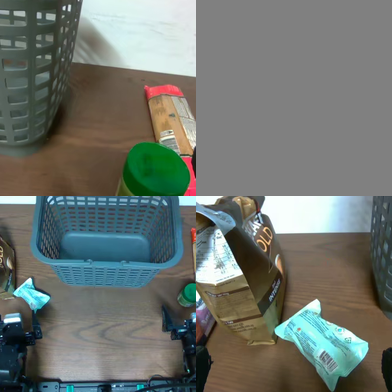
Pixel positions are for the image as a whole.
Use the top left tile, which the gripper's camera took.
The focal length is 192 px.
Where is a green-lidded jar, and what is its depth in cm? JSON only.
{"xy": [154, 169], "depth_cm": 14.5}
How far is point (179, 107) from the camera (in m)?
0.388
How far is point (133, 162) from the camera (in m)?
0.148
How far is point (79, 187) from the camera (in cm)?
26.1
